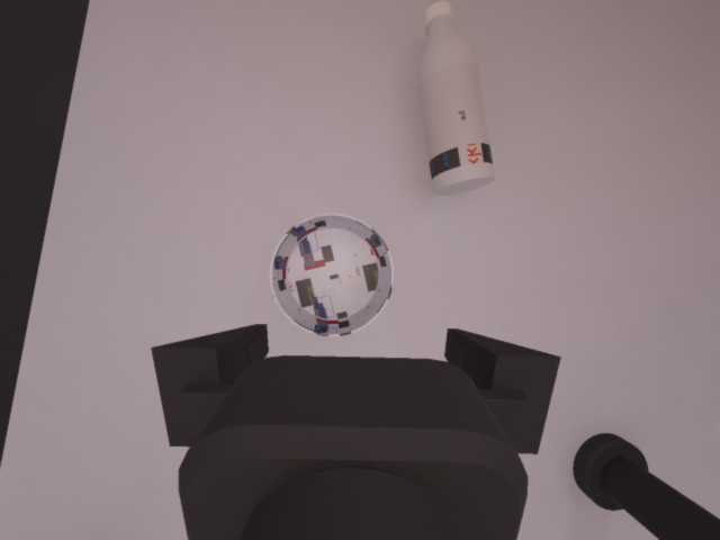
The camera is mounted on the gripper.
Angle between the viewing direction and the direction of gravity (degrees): 5°
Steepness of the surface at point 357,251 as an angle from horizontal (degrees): 0°
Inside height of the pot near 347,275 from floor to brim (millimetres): 48 mm
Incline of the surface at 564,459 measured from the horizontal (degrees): 0°
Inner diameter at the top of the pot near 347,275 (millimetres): 120 mm
